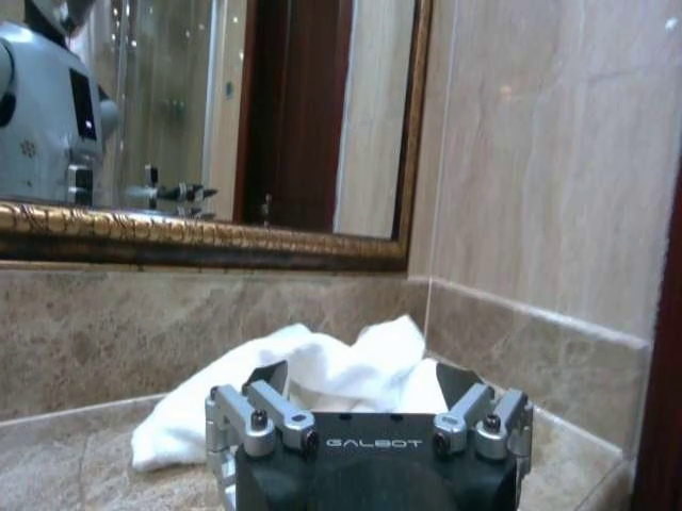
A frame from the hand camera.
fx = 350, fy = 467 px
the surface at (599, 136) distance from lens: 53 cm.
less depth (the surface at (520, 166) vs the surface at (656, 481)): The surface at (656, 481).
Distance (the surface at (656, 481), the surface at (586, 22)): 51 cm.
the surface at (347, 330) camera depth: 62 cm.
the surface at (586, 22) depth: 55 cm.
